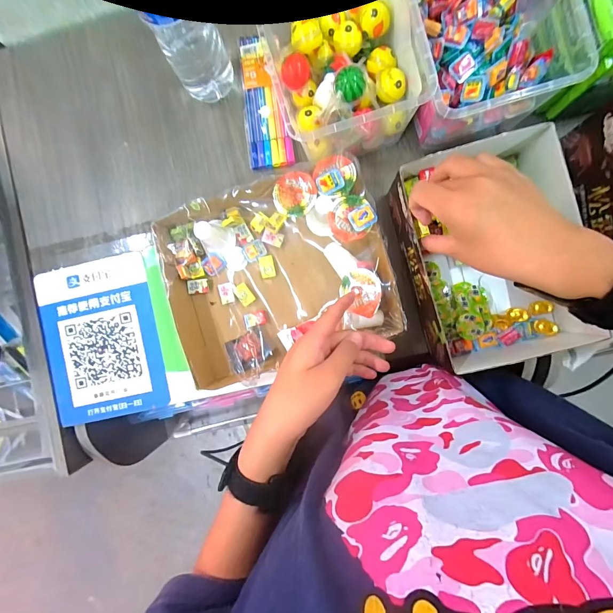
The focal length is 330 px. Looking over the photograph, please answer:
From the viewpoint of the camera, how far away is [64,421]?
428mm

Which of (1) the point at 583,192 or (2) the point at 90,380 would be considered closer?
(1) the point at 583,192

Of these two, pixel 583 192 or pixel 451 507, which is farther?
pixel 583 192

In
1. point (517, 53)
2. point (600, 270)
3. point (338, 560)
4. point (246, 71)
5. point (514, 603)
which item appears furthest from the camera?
point (246, 71)

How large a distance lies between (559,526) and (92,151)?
22.37 inches

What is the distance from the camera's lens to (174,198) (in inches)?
16.58

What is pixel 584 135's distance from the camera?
35.0 centimetres

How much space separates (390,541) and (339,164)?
325mm

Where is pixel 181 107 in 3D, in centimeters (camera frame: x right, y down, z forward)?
(-15.9, -25.4, 42.1)

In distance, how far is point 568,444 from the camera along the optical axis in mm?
215

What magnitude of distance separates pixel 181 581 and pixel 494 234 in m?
0.373

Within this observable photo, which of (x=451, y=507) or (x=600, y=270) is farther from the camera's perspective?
(x=600, y=270)

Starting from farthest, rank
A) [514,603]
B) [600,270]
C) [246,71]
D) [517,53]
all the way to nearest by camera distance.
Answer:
[246,71]
[517,53]
[600,270]
[514,603]

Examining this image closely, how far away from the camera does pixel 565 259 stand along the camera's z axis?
0.229m

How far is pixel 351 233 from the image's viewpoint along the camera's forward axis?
0.348 metres

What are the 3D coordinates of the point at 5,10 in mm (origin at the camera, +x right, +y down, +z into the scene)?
(-894, -876, 978)

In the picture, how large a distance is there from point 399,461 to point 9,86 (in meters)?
0.644

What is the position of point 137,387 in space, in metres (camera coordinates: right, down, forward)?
(-0.216, 0.103, 0.422)

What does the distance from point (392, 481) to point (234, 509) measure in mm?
149

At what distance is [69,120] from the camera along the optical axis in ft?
1.414

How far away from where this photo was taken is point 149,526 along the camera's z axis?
138.2 cm

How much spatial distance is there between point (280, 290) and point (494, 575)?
0.317 metres

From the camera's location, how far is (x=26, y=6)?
96.9cm
